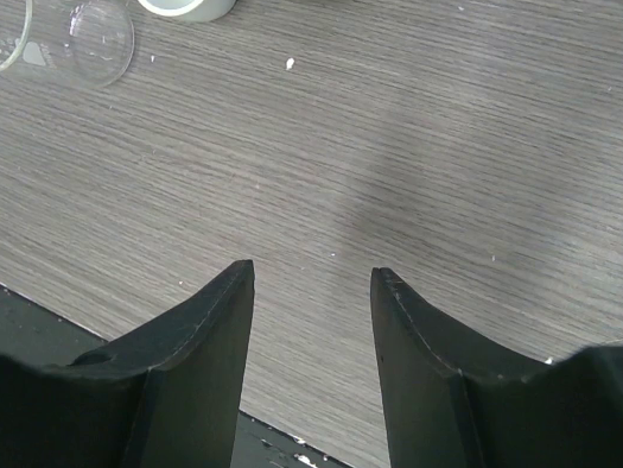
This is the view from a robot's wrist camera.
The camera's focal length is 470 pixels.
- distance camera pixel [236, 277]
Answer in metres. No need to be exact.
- ~0.13 m
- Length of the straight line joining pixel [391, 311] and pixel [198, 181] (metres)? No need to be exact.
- ~0.17 m
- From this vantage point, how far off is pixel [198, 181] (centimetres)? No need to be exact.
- ~25 cm
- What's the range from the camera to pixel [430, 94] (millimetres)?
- ~207 mm
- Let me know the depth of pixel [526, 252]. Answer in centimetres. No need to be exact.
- ~21 cm
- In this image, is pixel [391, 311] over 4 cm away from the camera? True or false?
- true
